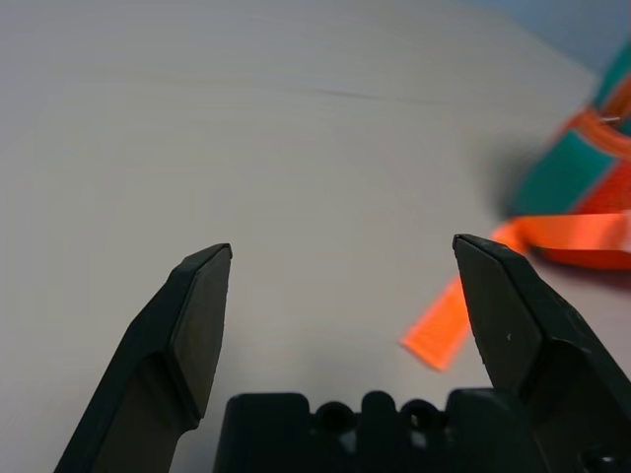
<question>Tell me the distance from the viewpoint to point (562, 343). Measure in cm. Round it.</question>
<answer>7 centimeters</answer>
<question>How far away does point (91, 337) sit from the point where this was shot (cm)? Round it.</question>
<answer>19 centimeters</answer>
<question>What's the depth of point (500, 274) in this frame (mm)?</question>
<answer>91 millimeters</answer>
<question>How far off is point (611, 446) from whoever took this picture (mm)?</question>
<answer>63 millimeters</answer>
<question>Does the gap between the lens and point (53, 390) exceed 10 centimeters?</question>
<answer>Yes</answer>
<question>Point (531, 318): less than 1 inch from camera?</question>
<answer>No</answer>
